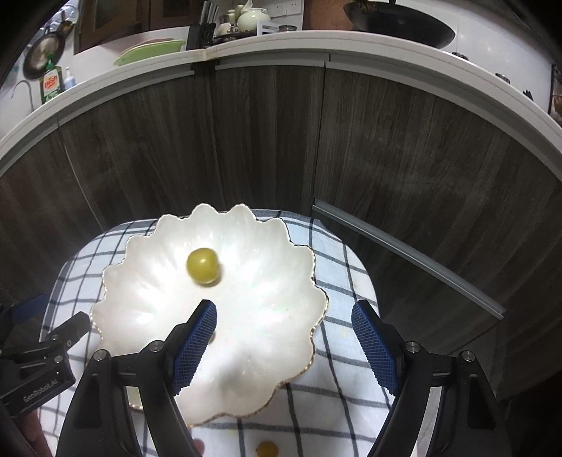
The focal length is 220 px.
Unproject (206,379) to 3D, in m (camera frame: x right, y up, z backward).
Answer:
(-0.087, -0.152, -0.195)

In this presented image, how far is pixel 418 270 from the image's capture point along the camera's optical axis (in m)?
0.421

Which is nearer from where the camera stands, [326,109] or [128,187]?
[326,109]

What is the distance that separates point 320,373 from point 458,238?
0.350 metres

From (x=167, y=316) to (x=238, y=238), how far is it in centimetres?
15.0

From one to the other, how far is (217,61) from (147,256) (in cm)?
53.5

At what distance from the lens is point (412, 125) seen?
0.272 metres

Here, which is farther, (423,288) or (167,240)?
(423,288)

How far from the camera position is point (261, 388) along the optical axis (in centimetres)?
16.6

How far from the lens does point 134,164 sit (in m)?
0.453

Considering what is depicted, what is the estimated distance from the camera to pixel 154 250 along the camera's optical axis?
0.917 feet

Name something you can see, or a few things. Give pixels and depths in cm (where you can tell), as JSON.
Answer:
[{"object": "yellow fruit", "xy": [266, 449]}, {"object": "cloth", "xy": [337, 393], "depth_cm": 18.8}, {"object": "grape", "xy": [204, 265], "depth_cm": 26.4}]

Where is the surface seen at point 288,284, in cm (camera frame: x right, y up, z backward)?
(0.5, -5.2, -26.4)

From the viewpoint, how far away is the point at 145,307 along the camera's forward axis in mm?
248

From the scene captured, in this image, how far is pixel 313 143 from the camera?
42.4 centimetres

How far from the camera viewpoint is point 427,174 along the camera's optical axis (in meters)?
0.304

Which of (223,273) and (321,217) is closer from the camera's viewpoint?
(223,273)

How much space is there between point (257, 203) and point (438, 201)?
1.695 ft
